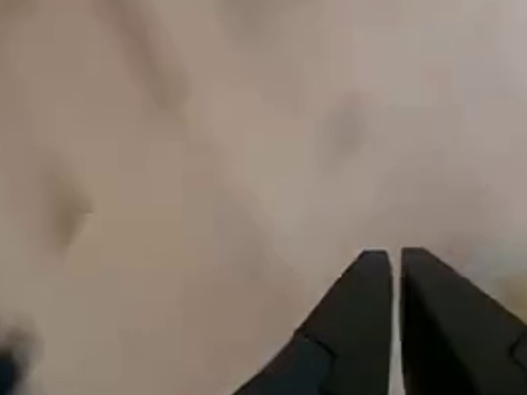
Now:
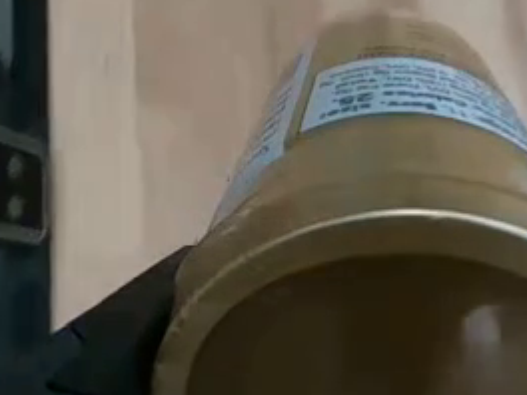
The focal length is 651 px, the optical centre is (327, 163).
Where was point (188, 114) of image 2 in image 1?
out of view
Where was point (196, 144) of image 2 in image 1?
out of view
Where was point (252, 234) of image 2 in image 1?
moved
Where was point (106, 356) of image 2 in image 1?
on the gripper
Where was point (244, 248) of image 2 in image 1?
moved
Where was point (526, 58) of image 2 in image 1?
out of view
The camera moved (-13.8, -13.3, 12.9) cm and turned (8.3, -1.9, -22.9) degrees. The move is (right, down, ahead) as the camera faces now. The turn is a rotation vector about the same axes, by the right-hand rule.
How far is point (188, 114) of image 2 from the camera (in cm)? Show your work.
Same point in image 1: out of view, so can't triangulate
Estimated depth ≈ 30.9 cm
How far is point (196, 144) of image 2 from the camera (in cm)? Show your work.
Same point in image 1: out of view, so can't triangulate
Estimated depth ≈ 30.5 cm
